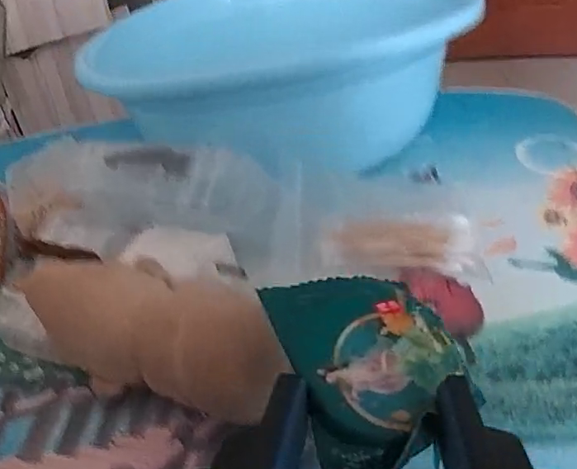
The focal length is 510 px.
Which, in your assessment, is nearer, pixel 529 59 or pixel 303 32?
pixel 303 32

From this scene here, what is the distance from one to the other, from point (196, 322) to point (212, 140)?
0.343 feet

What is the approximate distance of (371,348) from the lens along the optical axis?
11.4 cm

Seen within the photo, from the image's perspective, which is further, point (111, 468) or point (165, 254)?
point (165, 254)

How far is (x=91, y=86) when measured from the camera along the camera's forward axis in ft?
0.757

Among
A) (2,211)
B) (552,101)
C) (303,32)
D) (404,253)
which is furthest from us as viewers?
(303,32)

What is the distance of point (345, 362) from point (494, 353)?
0.095 meters

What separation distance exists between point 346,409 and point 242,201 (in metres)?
0.117

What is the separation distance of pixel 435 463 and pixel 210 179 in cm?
14.0

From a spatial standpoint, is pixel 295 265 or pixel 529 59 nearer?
pixel 295 265

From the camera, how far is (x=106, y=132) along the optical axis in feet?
1.343

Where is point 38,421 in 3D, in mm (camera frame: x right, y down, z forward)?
(-112, 78, 191)

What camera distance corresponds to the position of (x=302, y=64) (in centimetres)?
19.4

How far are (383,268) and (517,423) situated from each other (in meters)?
0.087

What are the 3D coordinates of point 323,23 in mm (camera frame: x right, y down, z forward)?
(23, -167, 378)

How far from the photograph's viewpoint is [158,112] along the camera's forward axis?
23.3cm

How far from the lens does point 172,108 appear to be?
0.225 m

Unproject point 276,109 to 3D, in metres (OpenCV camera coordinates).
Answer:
(-0.006, -0.056, 0.225)

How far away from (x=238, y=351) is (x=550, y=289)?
13.8cm

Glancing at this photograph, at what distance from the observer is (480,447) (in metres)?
0.081

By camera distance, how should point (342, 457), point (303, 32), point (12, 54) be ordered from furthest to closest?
point (12, 54), point (303, 32), point (342, 457)

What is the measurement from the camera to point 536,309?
7.54 inches

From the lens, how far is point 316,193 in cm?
23.2
